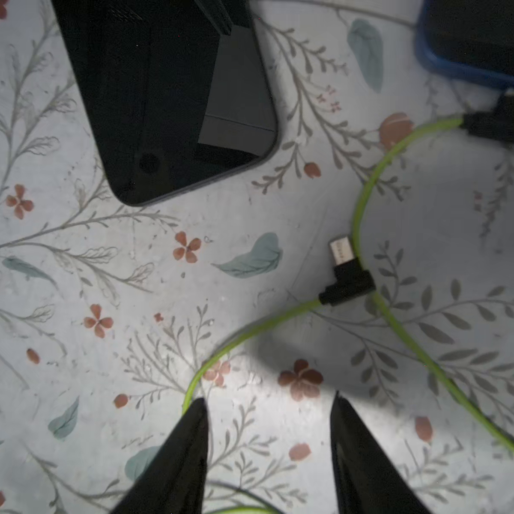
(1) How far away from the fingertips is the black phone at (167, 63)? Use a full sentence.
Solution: The separation between the fingertips and the black phone at (167, 63) measures 12.2 cm.
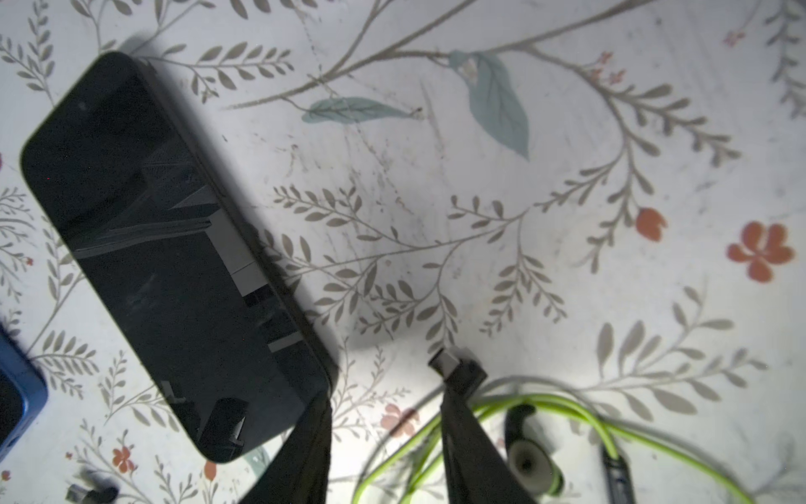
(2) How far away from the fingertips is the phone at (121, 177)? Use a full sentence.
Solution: The separation between the fingertips and the phone at (121, 177) measures 13.1 cm.
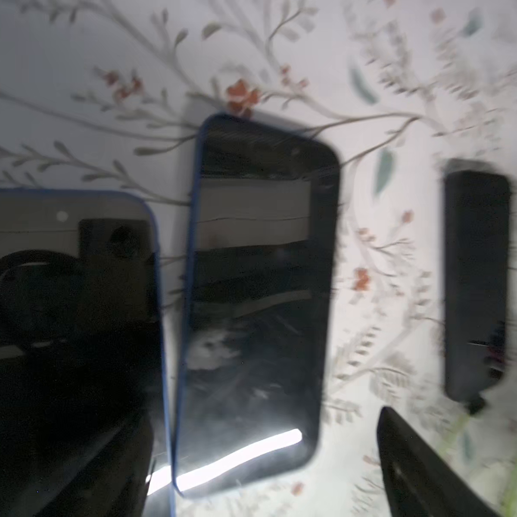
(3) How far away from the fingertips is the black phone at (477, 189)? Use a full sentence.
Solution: The separation between the fingertips and the black phone at (477, 189) measures 20.0 cm.
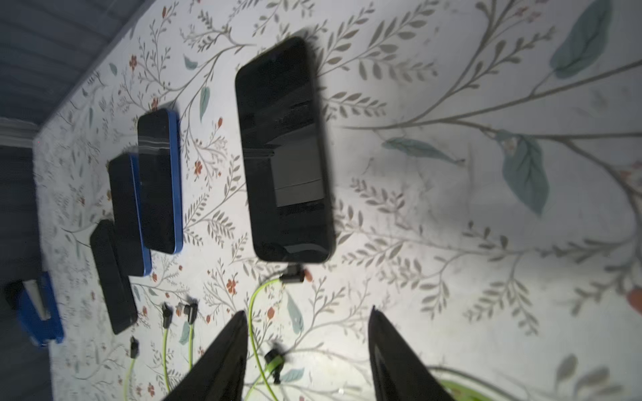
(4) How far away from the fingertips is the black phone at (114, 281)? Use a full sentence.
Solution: The separation between the fingertips and the black phone at (114, 281) measures 35.6 cm.
